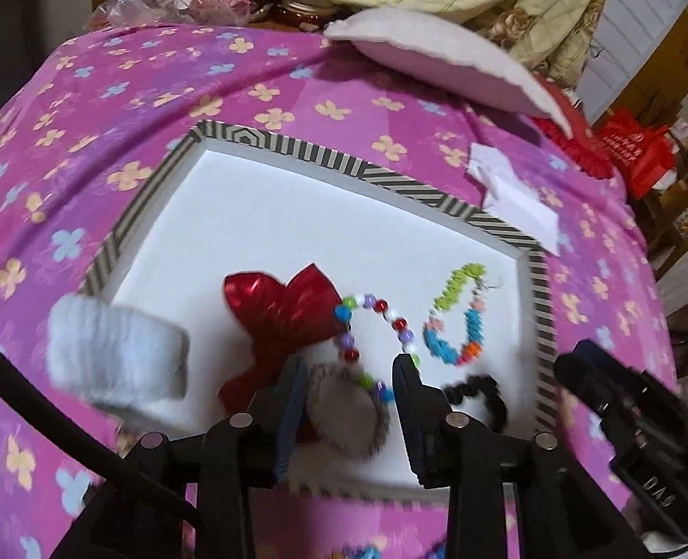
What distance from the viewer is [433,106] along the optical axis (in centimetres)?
39.3

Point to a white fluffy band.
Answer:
(114,354)

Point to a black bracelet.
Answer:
(478, 388)

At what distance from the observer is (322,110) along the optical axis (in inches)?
12.26

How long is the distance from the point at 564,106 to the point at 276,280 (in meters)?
0.76

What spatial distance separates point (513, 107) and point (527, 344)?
0.40 m

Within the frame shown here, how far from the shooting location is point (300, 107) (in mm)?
305

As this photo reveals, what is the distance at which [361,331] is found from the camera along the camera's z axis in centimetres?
20.3

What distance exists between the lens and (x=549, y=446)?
0.06 m

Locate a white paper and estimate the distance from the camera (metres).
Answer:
(514,201), 0.298 metres

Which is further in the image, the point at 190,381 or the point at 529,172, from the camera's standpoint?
the point at 529,172

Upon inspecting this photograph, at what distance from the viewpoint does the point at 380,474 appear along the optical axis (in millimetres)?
163

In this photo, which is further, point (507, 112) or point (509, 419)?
point (507, 112)

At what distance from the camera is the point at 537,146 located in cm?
39.7

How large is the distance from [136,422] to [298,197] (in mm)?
202

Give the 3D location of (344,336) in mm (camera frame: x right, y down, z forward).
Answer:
(0, 35, 183)

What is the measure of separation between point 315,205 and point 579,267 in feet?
1.18

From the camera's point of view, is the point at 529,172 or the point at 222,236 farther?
the point at 529,172

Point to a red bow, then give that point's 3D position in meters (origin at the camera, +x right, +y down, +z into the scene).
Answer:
(282, 314), at (-0.036, 0.020, 0.175)

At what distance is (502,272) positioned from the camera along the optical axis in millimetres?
262

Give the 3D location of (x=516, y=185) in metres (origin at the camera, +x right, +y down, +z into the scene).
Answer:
(0.213, -0.119, 0.322)

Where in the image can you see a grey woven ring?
[346, 413]
